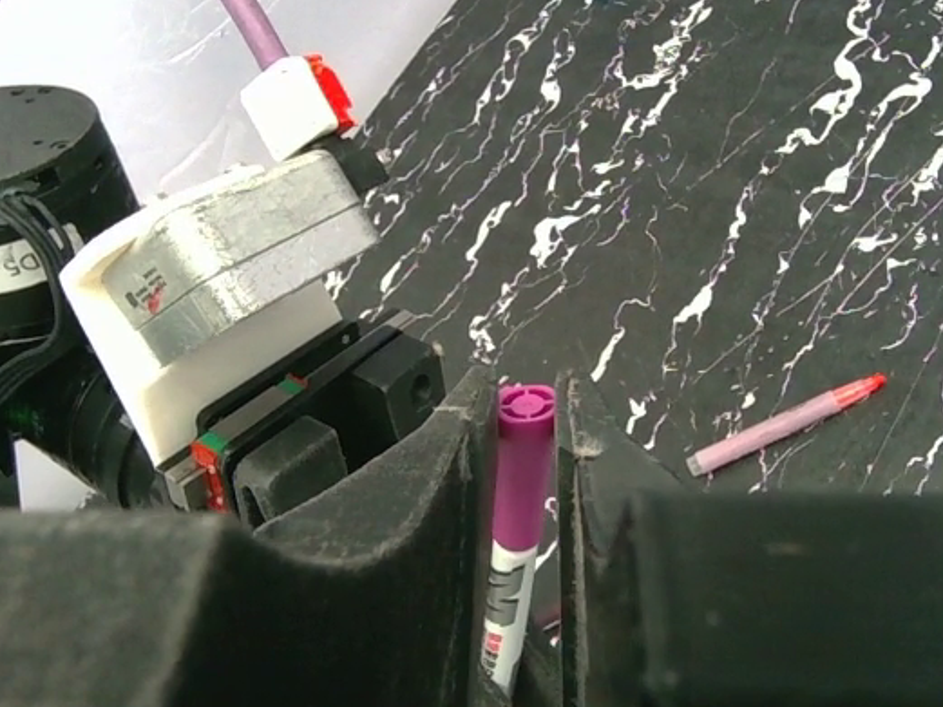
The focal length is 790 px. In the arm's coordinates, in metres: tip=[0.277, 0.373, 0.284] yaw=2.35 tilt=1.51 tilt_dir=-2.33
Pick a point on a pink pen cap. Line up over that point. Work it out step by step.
Pink pen cap: at (523, 458)
Where the gripper would land: (815, 647)
Gap right in the image ≈ -0.001 m
Gap up in the image ≈ -0.013 m (as if seen from straight overhead; perspective puts the point's pixel above the landing spot)
Image right, in the arm's axes = (cos(yaw), sin(yaw)) = (cos(2.35), sin(2.35)) = (-0.703, 0.711)
Image up, in the arm's axes = (-sin(yaw), cos(yaw)) = (-0.711, -0.703)
Move = gap right × image right + gap up × image up = -0.001 × (-0.703, 0.711) + (-0.013) × (-0.711, -0.703) = (0.010, 0.008) m
Target = tip + move = (0.277, 0.373) + (0.010, 0.008) = (0.287, 0.381) m
Distance to move = √(0.010² + 0.008²) = 0.013 m
Lined up already (within 0.02 m)? 0.013 < 0.02, so yes
